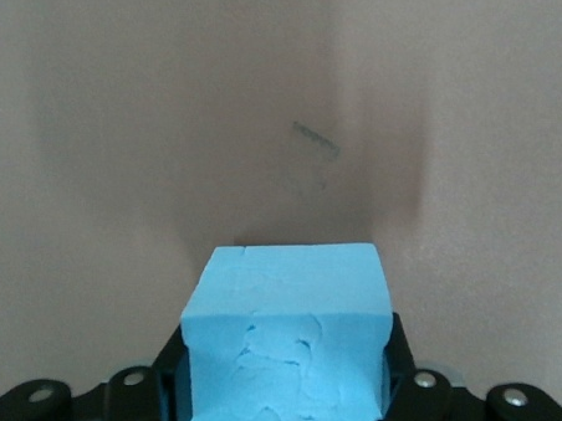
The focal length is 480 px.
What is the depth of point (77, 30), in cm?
17.6
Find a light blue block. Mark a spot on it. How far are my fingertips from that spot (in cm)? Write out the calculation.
Where the fingertips would meet: at (291, 353), depth ≈ 16.4 cm
Light blue block: at (286, 324), depth ≈ 12.9 cm
Forward = object depth − fingertip depth = 12.9 − 16.4 = -3.5 cm
Right of the fingertips ≈ 0.1 cm
Down from the fingertips ≈ -2.1 cm
Straight-line distance = √(forward² + right² + down²) = √((-3.5)² + 0.1² + (-2.1)²) = 4.1 cm
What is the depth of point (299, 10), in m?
0.169
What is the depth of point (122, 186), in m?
0.187
